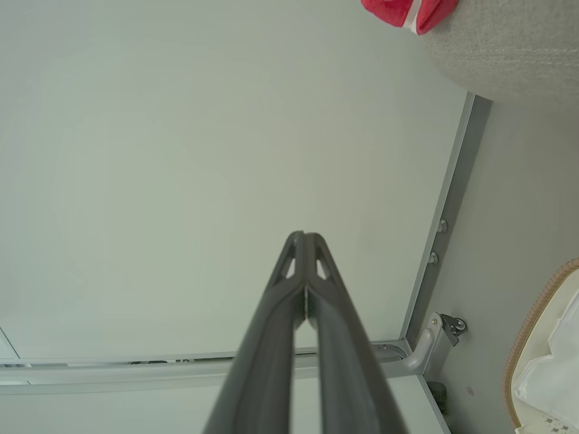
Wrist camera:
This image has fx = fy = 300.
<question>How far away from the viewer does the spot at pixel x=4, y=28 sit?</question>
<answer>19.3 inches</answer>
<question>what depth is the spot at pixel x=339, y=173 at</question>
<answer>26.4 inches</answer>
<question>Measure how far the spot at pixel x=72, y=113 and the spot at pixel x=200, y=110 are from each other.</question>
<answer>9.6 inches</answer>
<question>Is it more than 10 inches from the camera to the spot at pixel x=448, y=334? (yes/no)</question>
<answer>Yes</answer>
<question>How far away from the viewer does the spot at pixel x=417, y=404 sit?</question>
<answer>29.0 inches</answer>
